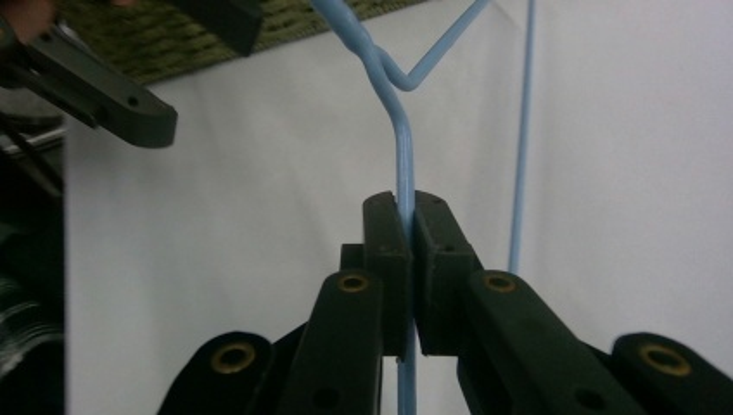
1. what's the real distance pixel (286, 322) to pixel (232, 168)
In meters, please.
About 0.100 meters apart.
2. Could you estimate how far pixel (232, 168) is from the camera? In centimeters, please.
It's about 23.0 centimeters away.
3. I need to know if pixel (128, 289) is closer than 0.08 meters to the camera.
Nope
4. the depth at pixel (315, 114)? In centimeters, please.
Somewhere near 24.2 centimeters.
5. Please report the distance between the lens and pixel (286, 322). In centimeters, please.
18.9 centimeters, roughly.
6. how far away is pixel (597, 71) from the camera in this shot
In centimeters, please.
Somewhere near 23.9 centimeters.
